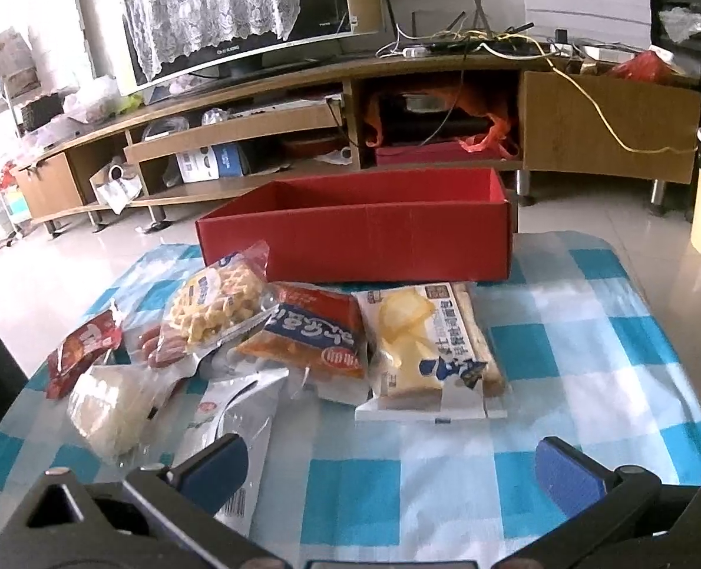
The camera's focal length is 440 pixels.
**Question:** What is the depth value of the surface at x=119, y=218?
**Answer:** Roughly 61.6 in.

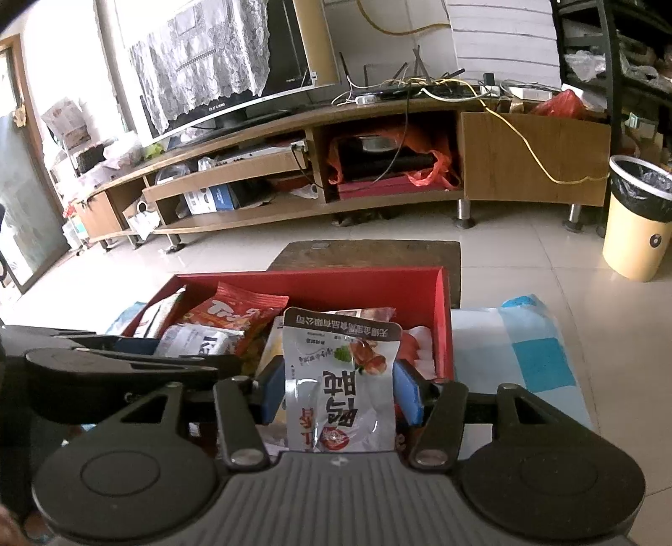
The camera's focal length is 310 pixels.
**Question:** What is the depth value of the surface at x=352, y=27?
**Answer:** Roughly 31.9 in.

